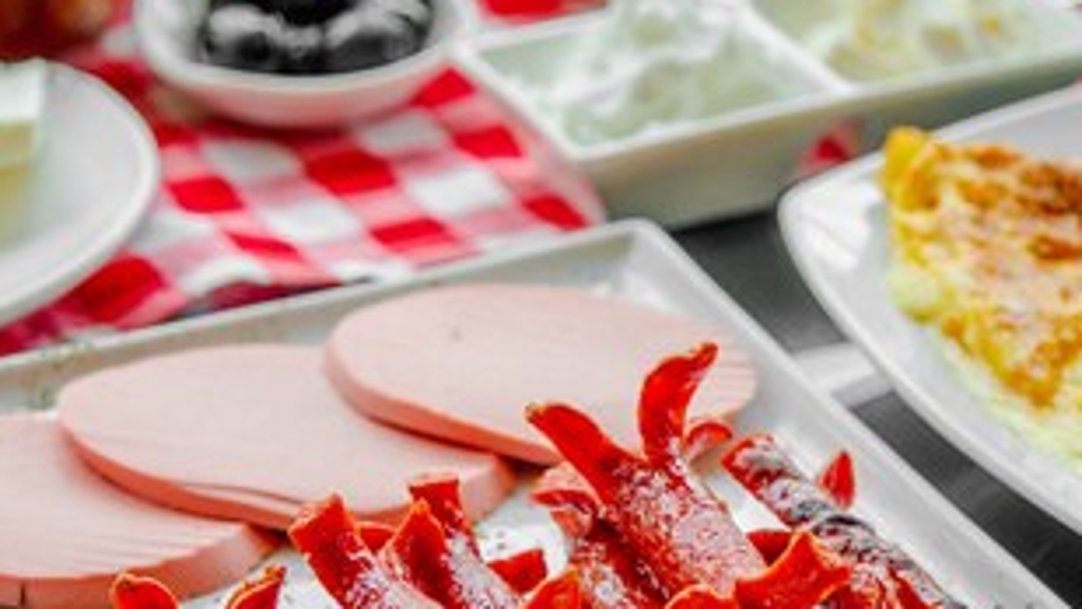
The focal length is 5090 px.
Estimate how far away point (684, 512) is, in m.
1.039
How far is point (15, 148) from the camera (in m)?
1.195
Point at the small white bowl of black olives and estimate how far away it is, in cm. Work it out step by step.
Position in the image: (302, 29)
Opposite edges: (138, 40), (477, 19)
Span in the image = √((477 − 138)² + (40 − 19)²) = 340 px
True span ≈ 8.5 cm
Depth = focal length × true span / span in the image = 5090 × 8.5 / 340 = 127.2 cm
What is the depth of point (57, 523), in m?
1.075
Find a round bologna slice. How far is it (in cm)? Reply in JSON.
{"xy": [12, 512], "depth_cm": 107.6}
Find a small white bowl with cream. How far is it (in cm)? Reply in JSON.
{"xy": [779, 71], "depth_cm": 124.3}
